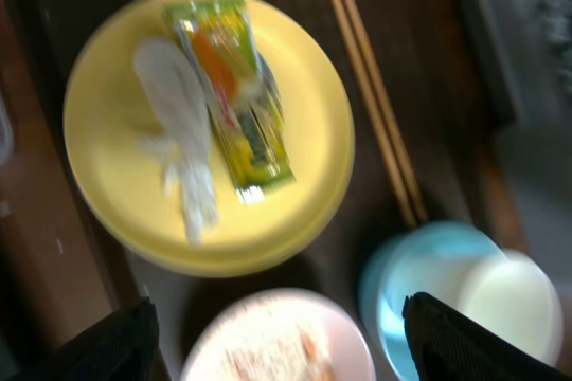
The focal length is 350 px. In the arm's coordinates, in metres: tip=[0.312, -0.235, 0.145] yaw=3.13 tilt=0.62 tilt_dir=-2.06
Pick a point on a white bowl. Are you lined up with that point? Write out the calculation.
White bowl: pixel (302, 303)
Going straight down, the gripper lands at: (211, 258)
Offset right in the picture ~ 0.053 m
Offset up in the picture ~ -0.025 m
Picture right, in the arm's axes = (cos(yaw), sin(yaw)) = (cos(3.13), sin(3.13)) = (-1.000, 0.012)
Picture up, in the arm's axes = (-sin(yaw), cos(yaw)) = (-0.012, -1.000)
Move = offset right * picture right + offset up * picture up = 0.053 * (-1.000, 0.012) + (-0.025) * (-0.012, -1.000) = (-0.053, 0.026) m
Goal = tip + move = (0.312, -0.235) + (-0.053, 0.026) = (0.259, -0.209) m
Length of the move = sqrt((-0.053)**2 + 0.026**2) = 0.059 m
Lined up (within 0.02 m)? 0.059 >= 0.02, so no
